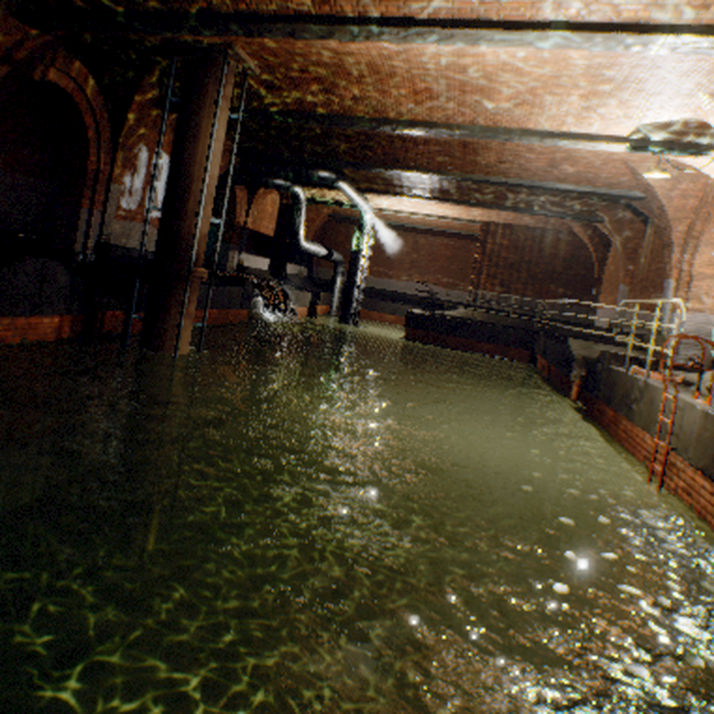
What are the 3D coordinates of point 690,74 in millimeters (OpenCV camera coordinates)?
(5010, -4376, 9576)

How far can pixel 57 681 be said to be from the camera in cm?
819

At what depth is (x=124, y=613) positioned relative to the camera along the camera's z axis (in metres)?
9.96

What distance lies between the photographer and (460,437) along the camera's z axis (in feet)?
83.6

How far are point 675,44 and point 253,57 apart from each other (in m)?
6.94

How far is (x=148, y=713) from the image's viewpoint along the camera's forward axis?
8373 millimetres

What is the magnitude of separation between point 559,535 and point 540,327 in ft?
41.3

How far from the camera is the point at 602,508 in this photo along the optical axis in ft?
38.9

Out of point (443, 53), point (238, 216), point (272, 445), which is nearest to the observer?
point (443, 53)

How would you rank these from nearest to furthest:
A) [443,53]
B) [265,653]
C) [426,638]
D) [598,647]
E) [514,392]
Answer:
[443,53] → [265,653] → [598,647] → [426,638] → [514,392]

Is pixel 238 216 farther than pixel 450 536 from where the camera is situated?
Yes

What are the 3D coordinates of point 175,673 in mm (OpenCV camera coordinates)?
(-2683, 4497, 9016)

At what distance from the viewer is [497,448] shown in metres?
25.2

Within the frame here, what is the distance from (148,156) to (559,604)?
14.3 m

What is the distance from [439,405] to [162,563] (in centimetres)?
1610

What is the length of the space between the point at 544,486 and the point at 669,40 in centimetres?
1287

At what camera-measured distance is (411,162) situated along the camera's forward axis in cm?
1734

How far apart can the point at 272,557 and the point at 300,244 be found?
44.6ft

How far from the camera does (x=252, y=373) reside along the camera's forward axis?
2283 cm

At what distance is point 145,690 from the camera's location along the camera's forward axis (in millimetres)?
8678

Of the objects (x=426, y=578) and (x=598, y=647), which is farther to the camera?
(x=426, y=578)

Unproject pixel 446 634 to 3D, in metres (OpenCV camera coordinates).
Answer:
(1.45, 4.78, 11.76)
